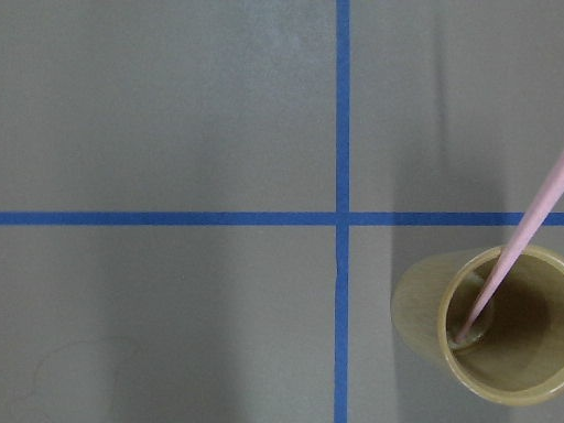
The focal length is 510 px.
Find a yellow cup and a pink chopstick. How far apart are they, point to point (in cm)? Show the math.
Yellow cup: at (529, 362), depth ≈ 29.2 cm
Pink chopstick: at (522, 237), depth ≈ 23.2 cm
Offset across the image ≈ 7.5 cm
Depth offset = 29.2 − 23.2 = 6.0 cm
Distance = √(offset across the image² + depth offset²) = √(7.5² + 6.0²) = 9.6 cm
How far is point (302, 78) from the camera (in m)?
0.382
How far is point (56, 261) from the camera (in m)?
0.379
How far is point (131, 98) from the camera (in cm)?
37.9
